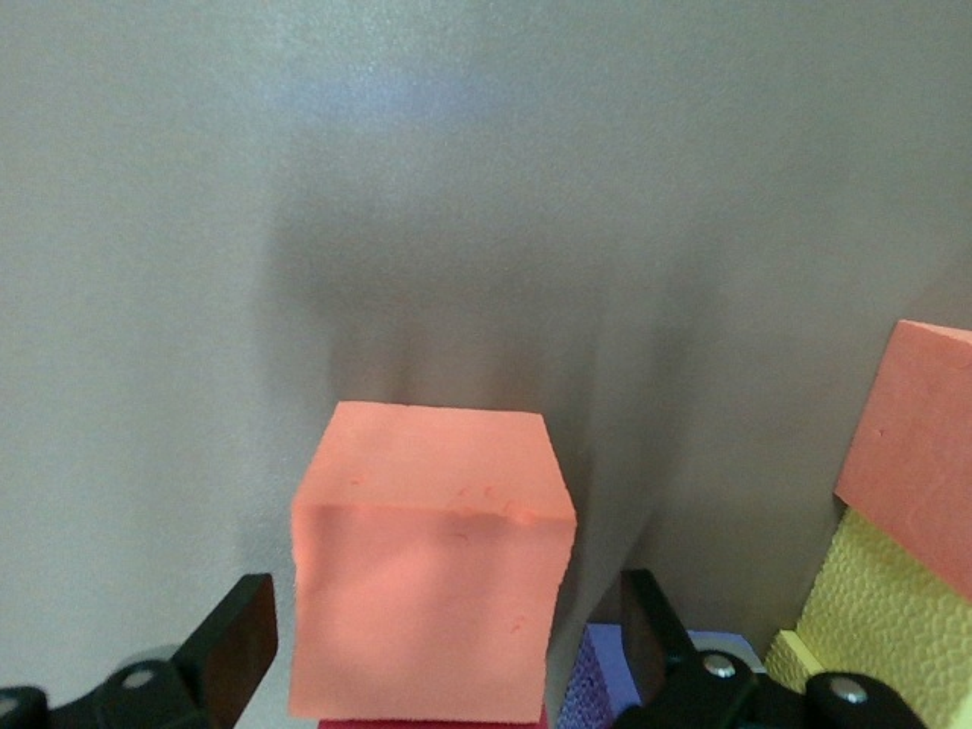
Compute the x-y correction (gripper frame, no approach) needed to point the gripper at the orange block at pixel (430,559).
left: 0.2 centimeters, up: 2.5 centimeters

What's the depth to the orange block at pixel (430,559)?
12.2 centimeters

